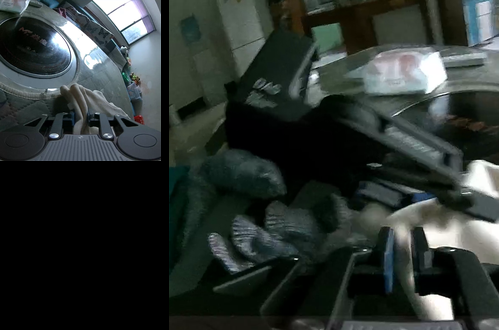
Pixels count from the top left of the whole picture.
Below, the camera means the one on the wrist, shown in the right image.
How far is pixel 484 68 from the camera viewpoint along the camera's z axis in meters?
0.558

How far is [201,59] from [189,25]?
57.1 cm

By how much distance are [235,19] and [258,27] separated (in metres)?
0.368

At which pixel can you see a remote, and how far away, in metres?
(465, 59), 0.585 metres

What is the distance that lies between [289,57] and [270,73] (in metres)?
0.017

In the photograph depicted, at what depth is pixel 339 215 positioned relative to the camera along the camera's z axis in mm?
198

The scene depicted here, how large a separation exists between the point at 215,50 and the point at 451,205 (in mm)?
4865

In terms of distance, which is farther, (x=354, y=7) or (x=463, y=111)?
(x=354, y=7)

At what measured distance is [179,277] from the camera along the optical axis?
16.7 centimetres

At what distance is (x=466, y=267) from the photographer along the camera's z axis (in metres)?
0.077

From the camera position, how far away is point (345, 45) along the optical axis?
130.85 inches

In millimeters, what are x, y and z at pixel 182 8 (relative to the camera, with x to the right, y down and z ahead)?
(-2396, -2239, 3930)

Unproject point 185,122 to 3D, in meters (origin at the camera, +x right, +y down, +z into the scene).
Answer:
(-2.316, -0.627, 4.447)

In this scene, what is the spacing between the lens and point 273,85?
0.625ft

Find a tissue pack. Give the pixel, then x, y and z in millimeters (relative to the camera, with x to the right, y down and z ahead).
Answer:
[405,72], at (116, -156, 504)

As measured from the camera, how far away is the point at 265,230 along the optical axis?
181mm

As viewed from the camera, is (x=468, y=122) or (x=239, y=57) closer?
(x=468, y=122)

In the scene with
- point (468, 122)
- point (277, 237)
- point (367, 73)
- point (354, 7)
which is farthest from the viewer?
point (354, 7)

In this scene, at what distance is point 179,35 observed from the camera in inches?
159.32
